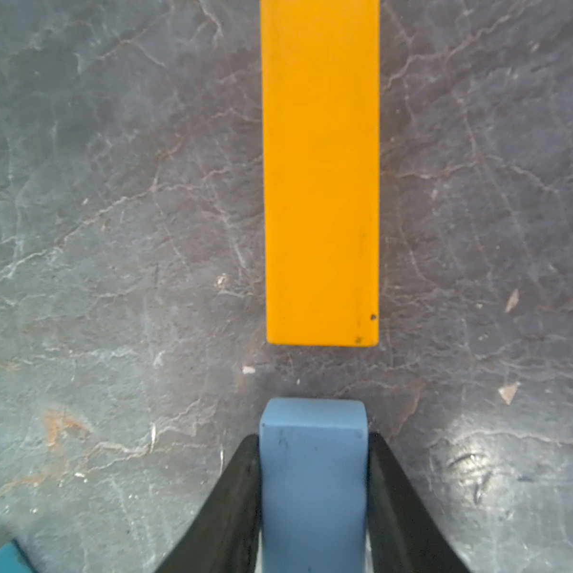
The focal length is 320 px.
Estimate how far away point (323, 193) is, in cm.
8.0
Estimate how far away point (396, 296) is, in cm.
9.4
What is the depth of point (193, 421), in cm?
10.7
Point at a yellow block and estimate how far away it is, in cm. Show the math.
Pixel: (321, 82)
Edge pixels: (264, 173), (378, 173)
Size in the image = 378 - 264 = 114 px
Actual size: about 2.9 cm
Distance from the camera = focal length * actual size / size in the image = 320 * 2.9 / 114 = 8.1 cm
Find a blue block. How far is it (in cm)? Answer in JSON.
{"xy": [312, 432], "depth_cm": 8.5}
